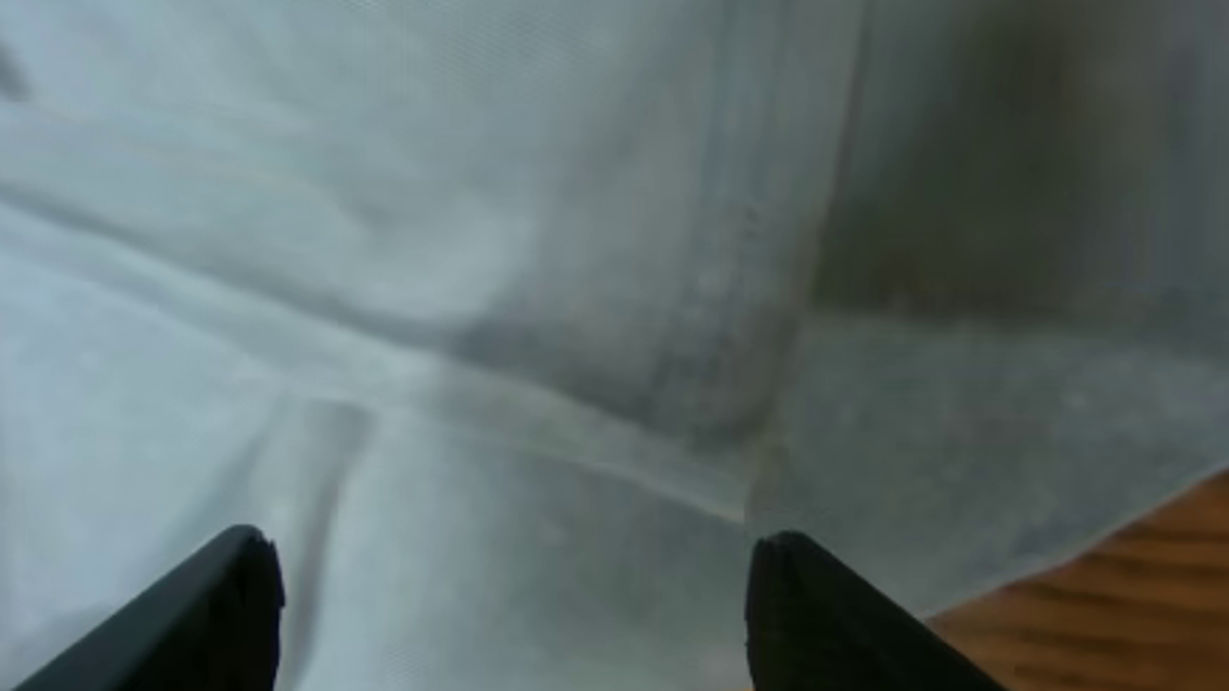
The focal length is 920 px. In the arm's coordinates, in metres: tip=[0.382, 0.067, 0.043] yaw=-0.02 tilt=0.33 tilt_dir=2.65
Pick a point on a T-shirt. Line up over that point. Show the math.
T-shirt: pixel (277, 111)
Spot straight below the gripper: (606, 385)
Offset right in the image ≈ -0.055 m
Offset up in the image ≈ 0.039 m
Image right, in the arm's axes = (cos(yaw), sin(yaw)) = (cos(-0.02), sin(-0.02)) = (1.000, -0.020)
Image up, in the arm's axes = (-sin(yaw), cos(yaw)) = (0.020, 1.000)
Move = offset right × image right + offset up × image up = -0.055 × (1.000, -0.020) + 0.039 × (0.020, 1.000) = (-0.054, 0.040) m
New position = tip + move = (0.382, 0.067) + (-0.054, 0.040) = (0.328, 0.107) m
Distance to move = √((-0.054)² + 0.040²) = 0.067 m
Lined up before moving (within 0.02 m)? 0.067 ≥ 0.02, so no
